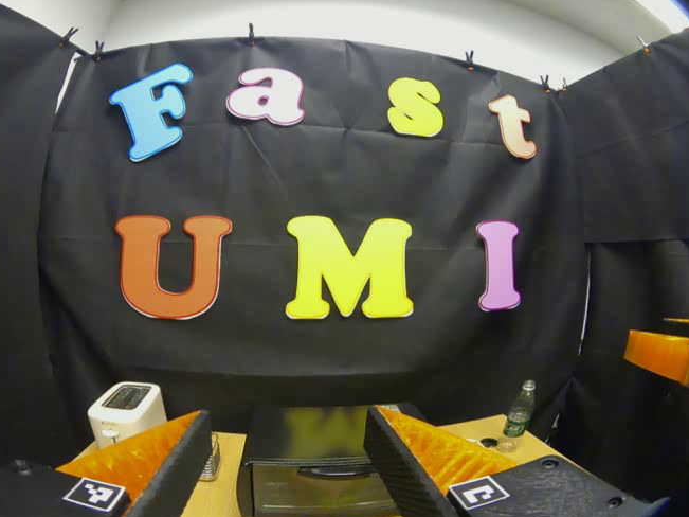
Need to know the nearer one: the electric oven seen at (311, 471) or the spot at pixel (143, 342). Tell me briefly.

I'd say the electric oven seen at (311, 471).

